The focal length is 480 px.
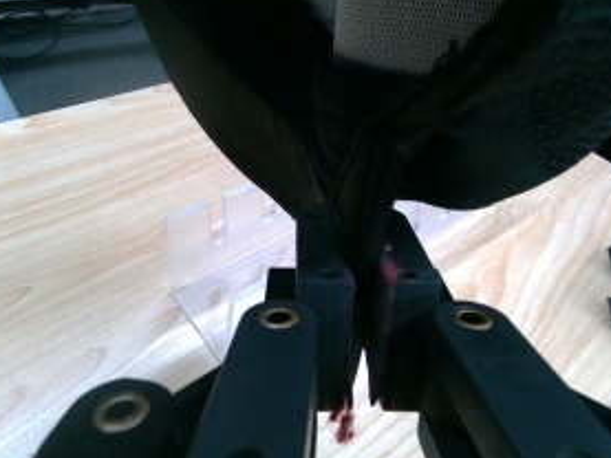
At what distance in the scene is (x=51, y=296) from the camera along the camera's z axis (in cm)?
28.8

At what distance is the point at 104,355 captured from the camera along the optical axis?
0.269 m

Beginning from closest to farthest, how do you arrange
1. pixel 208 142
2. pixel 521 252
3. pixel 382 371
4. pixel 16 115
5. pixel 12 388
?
1. pixel 382 371
2. pixel 12 388
3. pixel 521 252
4. pixel 208 142
5. pixel 16 115

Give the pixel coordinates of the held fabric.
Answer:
(250, 104)

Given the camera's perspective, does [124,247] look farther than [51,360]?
Yes

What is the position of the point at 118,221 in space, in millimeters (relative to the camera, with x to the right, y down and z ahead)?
(-133, -6, 337)

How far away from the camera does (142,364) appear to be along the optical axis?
0.269 metres

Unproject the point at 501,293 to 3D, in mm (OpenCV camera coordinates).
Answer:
(144, 48, 351)

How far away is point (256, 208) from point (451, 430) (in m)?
0.246

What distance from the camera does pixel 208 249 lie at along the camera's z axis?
30.0 cm

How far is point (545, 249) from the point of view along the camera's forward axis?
15.47 inches

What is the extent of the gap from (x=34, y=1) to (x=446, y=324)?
2094 mm

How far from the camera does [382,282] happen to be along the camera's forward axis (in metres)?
0.084

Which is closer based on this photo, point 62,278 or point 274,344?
point 274,344

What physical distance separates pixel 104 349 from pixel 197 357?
5.2 centimetres

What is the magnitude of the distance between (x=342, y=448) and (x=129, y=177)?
250 millimetres

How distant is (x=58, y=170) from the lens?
360 mm

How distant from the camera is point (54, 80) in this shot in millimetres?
1565
